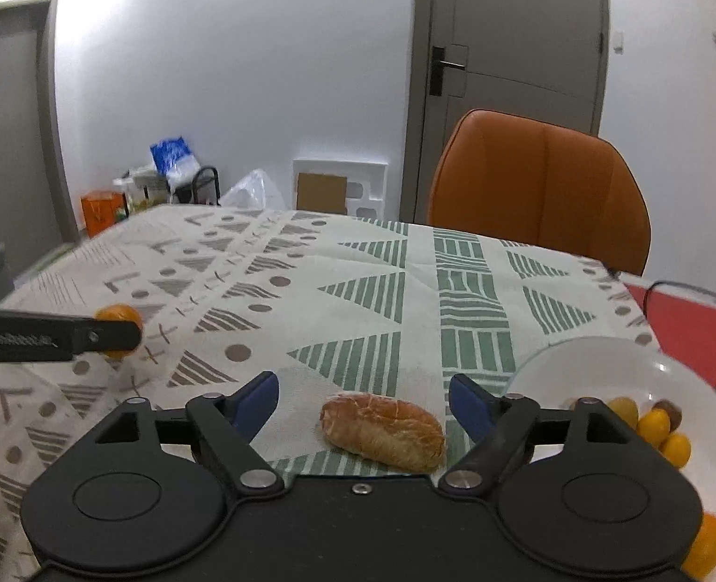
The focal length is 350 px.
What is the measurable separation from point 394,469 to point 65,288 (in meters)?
0.37

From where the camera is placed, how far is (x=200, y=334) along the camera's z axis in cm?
23.4

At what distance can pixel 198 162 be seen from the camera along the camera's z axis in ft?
5.65

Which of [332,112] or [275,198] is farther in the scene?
[275,198]

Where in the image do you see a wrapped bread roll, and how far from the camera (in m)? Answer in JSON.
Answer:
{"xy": [384, 430], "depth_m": 0.168}

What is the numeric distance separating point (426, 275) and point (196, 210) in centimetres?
35.3

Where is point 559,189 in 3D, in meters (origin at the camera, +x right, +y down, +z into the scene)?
(0.396, -0.201, 0.587)

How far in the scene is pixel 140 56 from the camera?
4.662ft

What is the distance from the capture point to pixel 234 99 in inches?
59.26

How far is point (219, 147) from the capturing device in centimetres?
165.9

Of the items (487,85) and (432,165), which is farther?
(432,165)

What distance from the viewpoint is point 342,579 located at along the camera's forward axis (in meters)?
0.04

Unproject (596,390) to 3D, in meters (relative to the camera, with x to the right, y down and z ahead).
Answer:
(0.153, 0.064, 0.179)

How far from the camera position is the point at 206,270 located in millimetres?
319

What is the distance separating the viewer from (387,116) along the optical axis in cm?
141.8

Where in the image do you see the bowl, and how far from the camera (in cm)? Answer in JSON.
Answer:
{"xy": [586, 360], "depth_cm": 18.6}

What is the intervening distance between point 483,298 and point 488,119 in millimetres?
447

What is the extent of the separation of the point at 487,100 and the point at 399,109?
39.0 centimetres

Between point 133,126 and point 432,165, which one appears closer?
point 432,165
